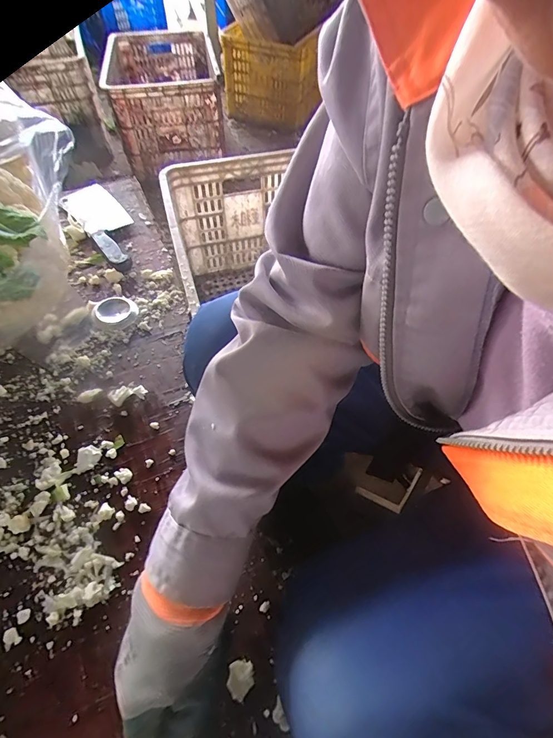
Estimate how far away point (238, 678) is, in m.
0.308
